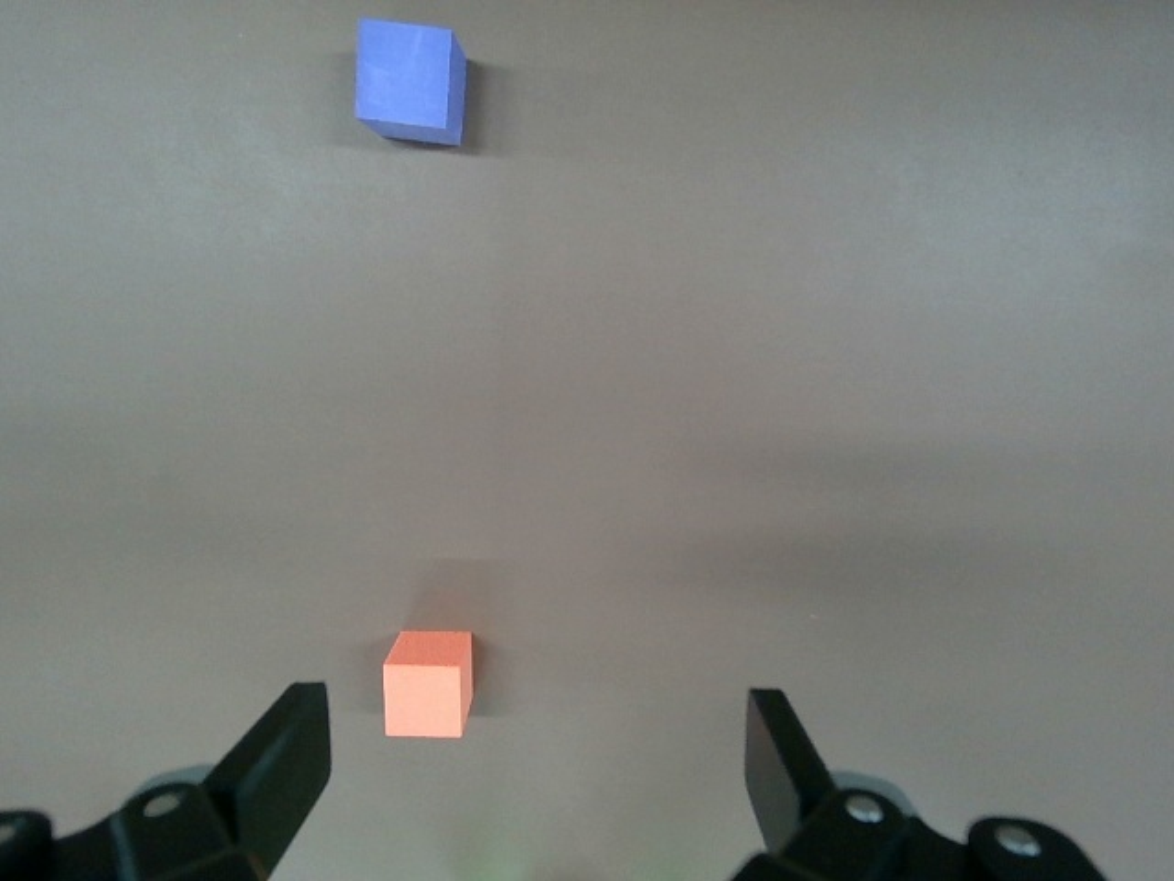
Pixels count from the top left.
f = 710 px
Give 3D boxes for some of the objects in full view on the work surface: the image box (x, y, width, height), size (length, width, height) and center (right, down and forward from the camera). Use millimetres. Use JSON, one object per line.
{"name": "orange cube", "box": [383, 631, 90, 107], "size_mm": [66, 65, 57], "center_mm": [-125, 196, 583]}

